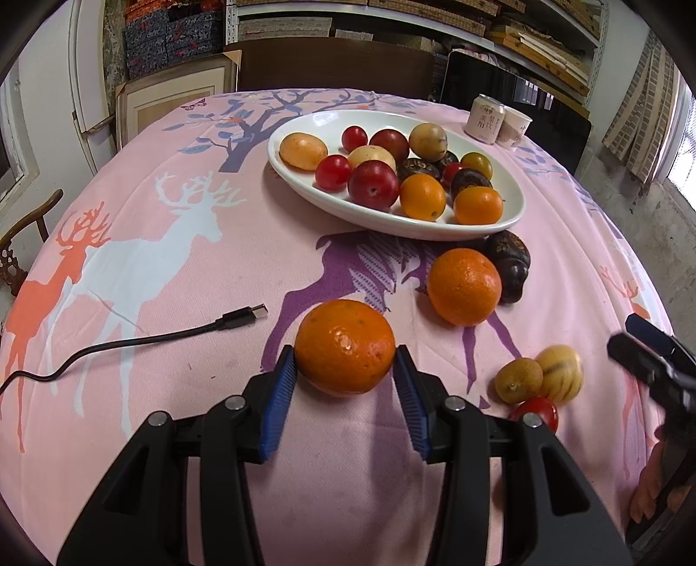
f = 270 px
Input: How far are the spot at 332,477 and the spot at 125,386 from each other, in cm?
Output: Approx. 12.1 centimeters
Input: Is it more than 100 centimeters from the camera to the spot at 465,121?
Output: No
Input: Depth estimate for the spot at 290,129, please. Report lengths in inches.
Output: Approx. 9.6 inches
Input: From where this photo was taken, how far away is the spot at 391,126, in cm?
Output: Approx. 30.7 centimeters
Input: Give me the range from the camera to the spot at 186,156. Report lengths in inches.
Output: Approx. 9.9 inches
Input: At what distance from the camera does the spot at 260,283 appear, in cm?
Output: Approx. 16.0 centimeters
